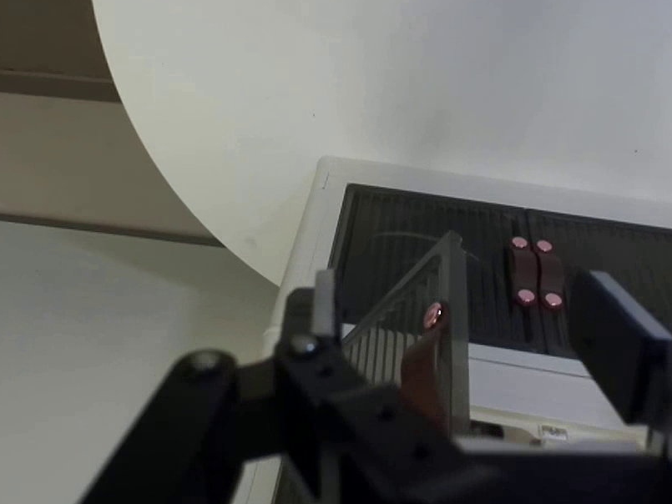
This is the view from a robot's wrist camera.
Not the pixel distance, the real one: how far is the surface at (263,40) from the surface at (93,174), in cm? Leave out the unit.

82.0

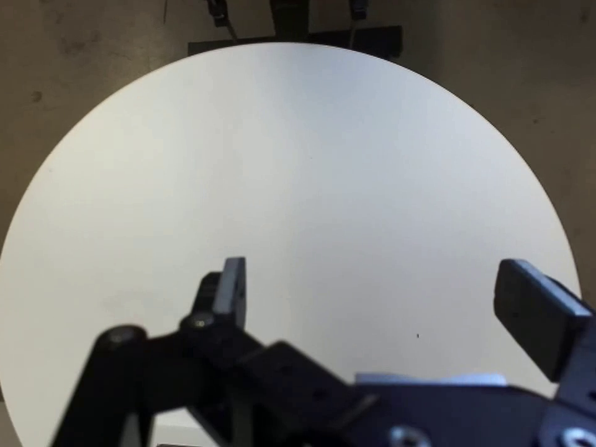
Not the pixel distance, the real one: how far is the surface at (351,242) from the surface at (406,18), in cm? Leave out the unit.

107.9

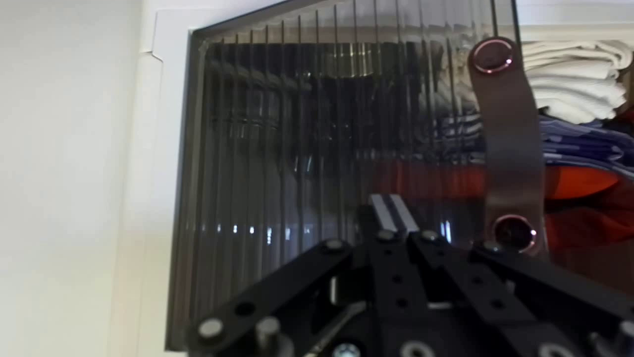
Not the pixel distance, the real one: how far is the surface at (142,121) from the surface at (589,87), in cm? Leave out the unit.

33.9

